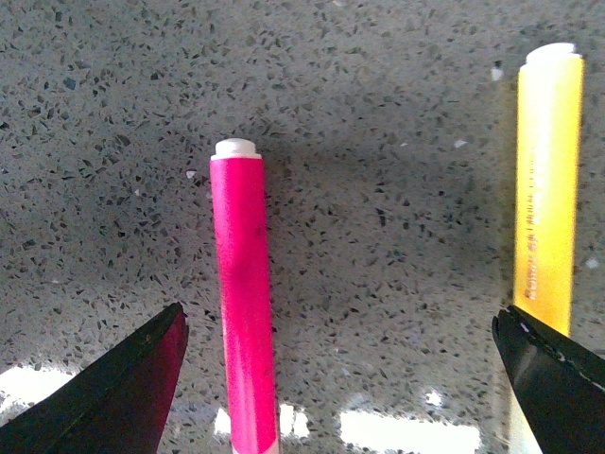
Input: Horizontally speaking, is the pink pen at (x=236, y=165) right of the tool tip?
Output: No.
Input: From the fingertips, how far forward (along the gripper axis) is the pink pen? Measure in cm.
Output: 2.7 cm.
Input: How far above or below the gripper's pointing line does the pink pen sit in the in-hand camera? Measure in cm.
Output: 3.2 cm up.
